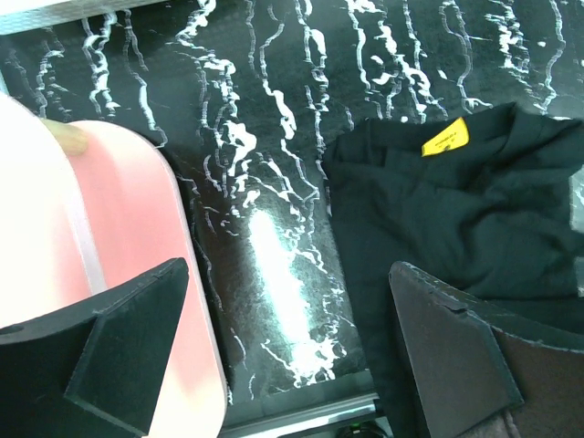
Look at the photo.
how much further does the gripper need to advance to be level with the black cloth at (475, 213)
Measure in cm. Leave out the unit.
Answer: 16.3
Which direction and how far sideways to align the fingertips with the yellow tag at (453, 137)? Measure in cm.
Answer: 16.4 right
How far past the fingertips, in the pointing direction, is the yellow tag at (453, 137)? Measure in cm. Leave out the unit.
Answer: 22.0
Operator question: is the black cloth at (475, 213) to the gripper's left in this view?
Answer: nope
